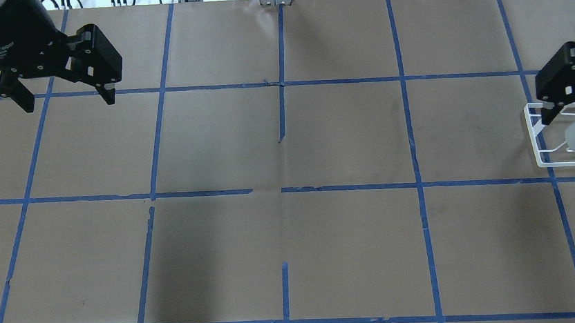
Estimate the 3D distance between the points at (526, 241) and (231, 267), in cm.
50.8
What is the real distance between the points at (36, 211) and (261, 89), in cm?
49.0
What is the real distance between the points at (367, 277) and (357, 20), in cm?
56.6
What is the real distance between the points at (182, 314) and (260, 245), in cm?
17.4
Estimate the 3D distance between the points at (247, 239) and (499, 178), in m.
0.466
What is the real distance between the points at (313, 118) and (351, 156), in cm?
11.1
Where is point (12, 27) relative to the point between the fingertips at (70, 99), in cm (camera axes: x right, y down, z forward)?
1.7, -2.7, -15.2
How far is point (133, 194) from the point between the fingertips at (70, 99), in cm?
37.5
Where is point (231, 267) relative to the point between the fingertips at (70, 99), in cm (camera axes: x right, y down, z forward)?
15.5, 23.0, 28.7
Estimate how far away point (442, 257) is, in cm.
81.9
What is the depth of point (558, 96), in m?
0.487
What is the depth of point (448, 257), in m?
0.818
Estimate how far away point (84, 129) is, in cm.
96.0
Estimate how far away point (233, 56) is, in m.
1.021
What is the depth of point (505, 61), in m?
0.977
